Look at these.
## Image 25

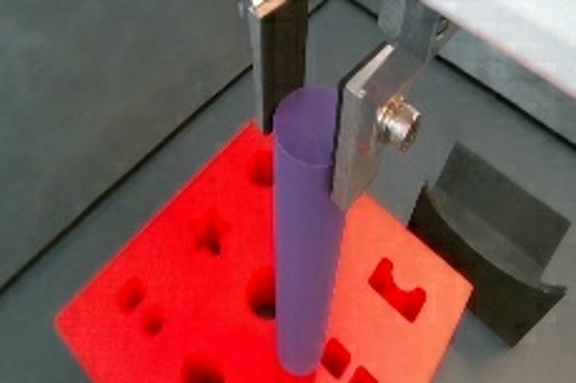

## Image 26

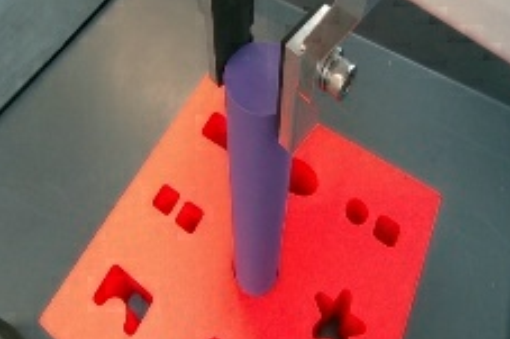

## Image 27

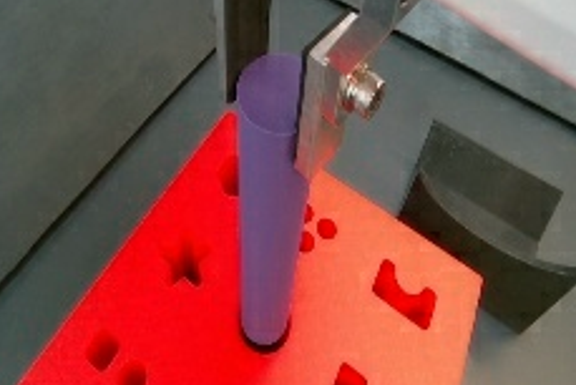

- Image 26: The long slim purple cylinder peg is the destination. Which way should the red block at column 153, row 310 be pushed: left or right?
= right
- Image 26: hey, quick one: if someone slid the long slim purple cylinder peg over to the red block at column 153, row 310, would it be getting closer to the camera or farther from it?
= farther
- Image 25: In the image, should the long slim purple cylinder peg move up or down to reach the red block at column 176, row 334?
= down
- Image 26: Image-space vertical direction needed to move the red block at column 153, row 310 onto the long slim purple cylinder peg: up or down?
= up
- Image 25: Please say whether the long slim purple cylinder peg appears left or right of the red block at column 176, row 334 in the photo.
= right
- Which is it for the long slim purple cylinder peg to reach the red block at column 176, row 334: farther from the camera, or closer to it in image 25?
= farther
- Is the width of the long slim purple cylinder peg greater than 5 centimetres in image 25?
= no
